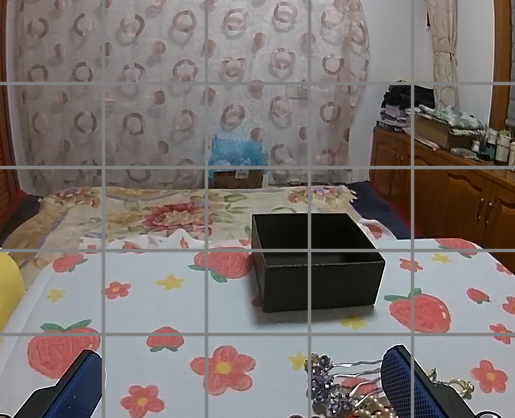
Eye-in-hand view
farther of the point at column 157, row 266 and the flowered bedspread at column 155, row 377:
point at column 157, row 266
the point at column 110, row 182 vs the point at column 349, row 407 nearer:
point at column 349, row 407
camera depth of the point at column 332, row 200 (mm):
1498
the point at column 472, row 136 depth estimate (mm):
1606
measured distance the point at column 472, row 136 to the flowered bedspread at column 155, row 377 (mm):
1947
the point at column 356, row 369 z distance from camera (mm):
270
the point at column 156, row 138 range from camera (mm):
2089
